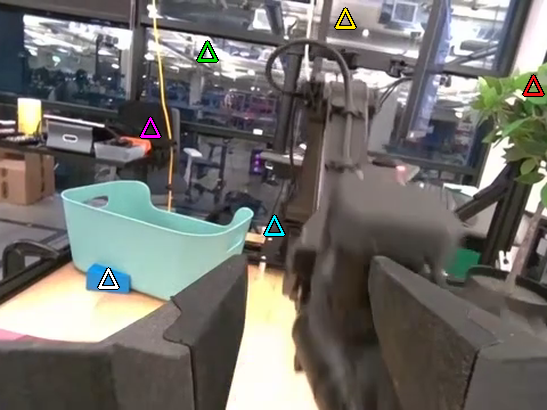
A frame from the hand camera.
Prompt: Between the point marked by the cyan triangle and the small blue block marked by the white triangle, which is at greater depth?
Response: The point marked by the cyan triangle

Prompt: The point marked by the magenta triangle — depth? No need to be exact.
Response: Approximately 243 centimeters

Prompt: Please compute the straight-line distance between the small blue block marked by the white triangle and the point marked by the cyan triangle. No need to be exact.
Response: Approximately 33 centimeters

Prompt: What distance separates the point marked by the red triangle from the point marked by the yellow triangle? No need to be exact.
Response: Approximately 317 centimeters

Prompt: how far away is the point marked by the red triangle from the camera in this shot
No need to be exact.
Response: Approximately 47 centimeters

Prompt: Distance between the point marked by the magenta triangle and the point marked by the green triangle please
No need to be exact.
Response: Approximately 128 centimeters

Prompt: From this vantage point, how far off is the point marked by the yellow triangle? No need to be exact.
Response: Approximately 325 centimeters

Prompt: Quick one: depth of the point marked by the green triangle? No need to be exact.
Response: Approximately 333 centimeters

